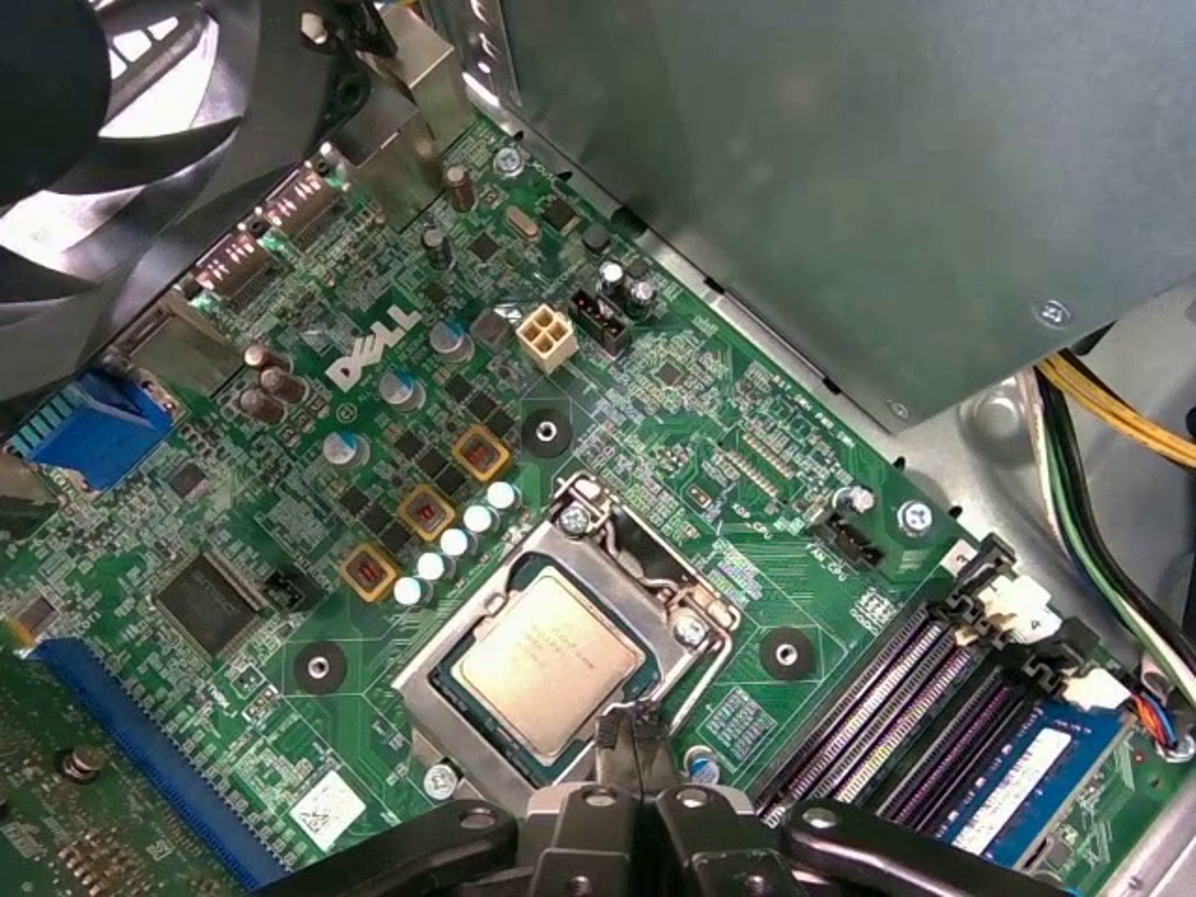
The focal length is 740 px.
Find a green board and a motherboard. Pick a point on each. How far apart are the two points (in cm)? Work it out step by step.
Green board: pixel (692, 425), depth ≈ 17.9 cm
Motherboard: pixel (417, 494), depth ≈ 17.1 cm
Difference in the image plane ≈ 6.7 cm
Depth difference = 17.9 - 17.1 = 0.8 cm
Distance = √(difference in the image plane² + depth difference²) = √(6.7² + 0.8²) = 6.7 cm
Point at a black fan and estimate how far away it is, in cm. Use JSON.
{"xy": [281, 92], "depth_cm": 12.5}
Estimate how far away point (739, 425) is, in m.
0.178
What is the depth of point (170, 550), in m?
0.176
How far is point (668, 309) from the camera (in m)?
0.184
